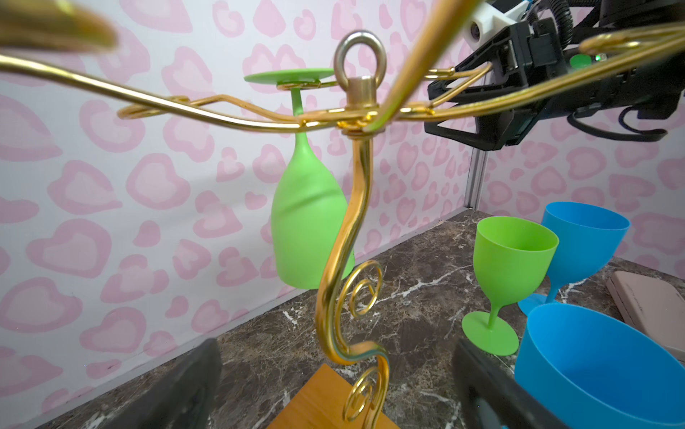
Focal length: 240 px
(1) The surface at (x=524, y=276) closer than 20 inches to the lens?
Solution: yep
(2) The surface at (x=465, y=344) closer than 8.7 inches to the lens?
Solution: yep
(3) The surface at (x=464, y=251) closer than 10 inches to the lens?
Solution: nope
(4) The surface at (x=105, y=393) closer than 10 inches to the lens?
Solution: nope
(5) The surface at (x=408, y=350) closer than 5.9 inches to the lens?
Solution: nope
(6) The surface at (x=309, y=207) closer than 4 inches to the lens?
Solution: nope
